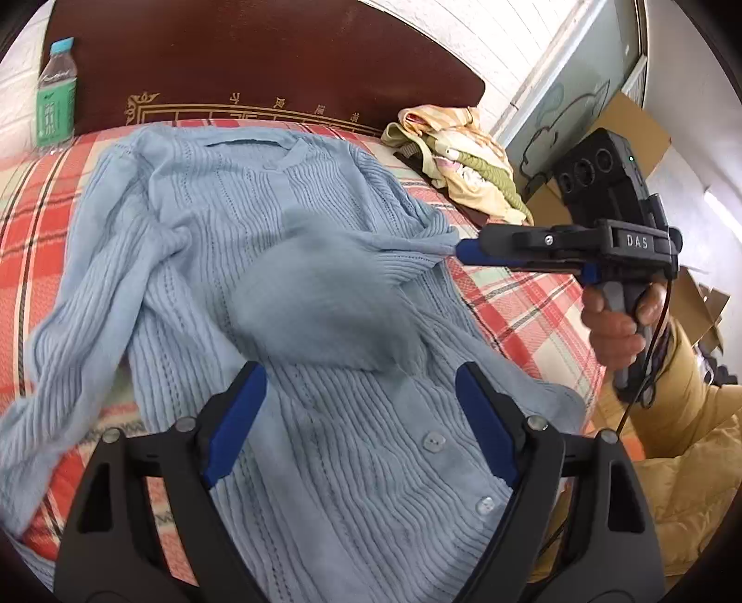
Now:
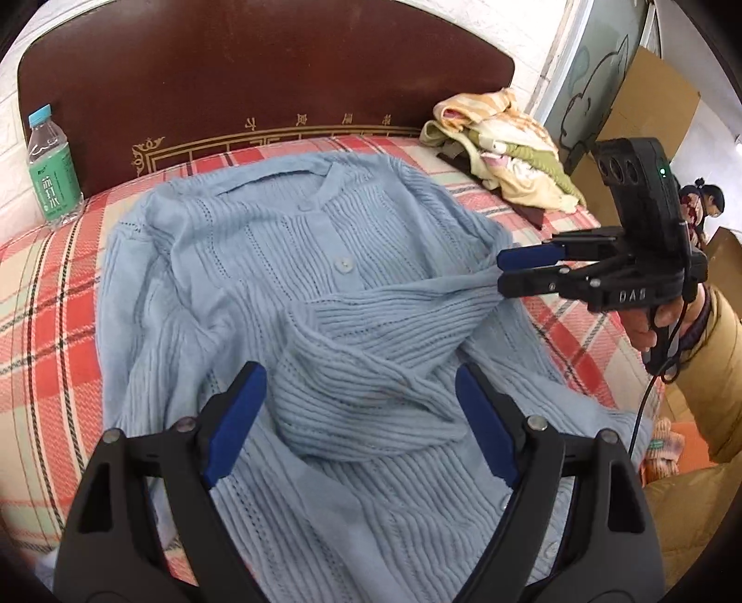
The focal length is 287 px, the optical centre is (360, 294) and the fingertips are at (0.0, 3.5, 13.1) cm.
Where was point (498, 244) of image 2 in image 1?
[434, 225]
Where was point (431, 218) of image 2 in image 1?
[377, 196]
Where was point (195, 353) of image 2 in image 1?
[156, 241]
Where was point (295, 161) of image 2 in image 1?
[267, 133]
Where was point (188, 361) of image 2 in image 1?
[150, 244]
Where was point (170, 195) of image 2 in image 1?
[160, 133]
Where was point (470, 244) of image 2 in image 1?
[408, 221]
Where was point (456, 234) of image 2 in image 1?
[396, 212]
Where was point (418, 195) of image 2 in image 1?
[368, 177]
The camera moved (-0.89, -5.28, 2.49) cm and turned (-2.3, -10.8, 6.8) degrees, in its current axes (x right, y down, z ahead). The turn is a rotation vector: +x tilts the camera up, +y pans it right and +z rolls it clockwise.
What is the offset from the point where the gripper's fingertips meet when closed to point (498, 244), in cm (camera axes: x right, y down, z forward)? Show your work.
Match in image 1: (434, 225)
Lens distortion: small
Without the rotation = (434, 225) rotated by (2.3, 10.8, -6.8) degrees = (486, 195)
Shift in y = 195 - 244 = -49 px
Pixels from centre = 195 - 294 = -99 px
Depth = (focal length * move down - pixels from centre * move ahead) / shift = (287 * (-5.28) - (-99) * 2.49) / (-49) = (-1515.36 - (-246.51)) / (-49) = -1268.85 / (-49) = 25.9 cm
Right of the camera: about 13.7 cm
Down from the camera: about -5.0 cm
From the fingertips = (right, down, depth) - fingertips = (13.7, -5.0, 25.9) - (0.0, 3.5, 13.1) = (13.7, -8.5, 12.8) cm
Is that point where the fingertips would close? no
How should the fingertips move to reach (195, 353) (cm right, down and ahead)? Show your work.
Match in image 1: (156, 241)
Lens distortion: too large to triangulate
Depth: about 12.8 cm
Right of the camera: about -8.6 cm
Down from the camera: about 3.0 cm
From the fingertips = (right, down, depth) - fingertips = (-8.6, 3.0, 12.8) - (0.0, 3.5, 13.1) = (-8.6, -0.5, -0.3) cm
Is that point where the fingertips would close? no
